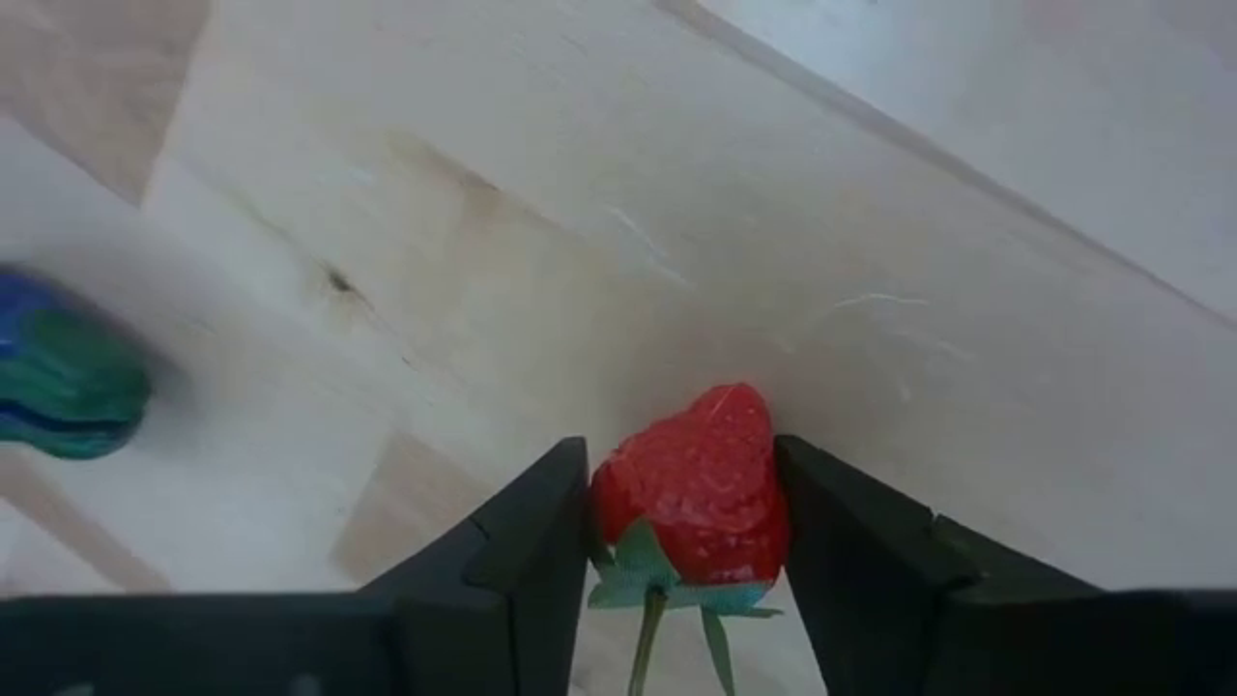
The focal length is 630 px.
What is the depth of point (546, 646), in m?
0.070
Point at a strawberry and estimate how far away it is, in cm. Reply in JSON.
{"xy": [692, 488], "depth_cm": 8.9}
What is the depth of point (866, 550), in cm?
7.1
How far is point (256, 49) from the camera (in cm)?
12.1
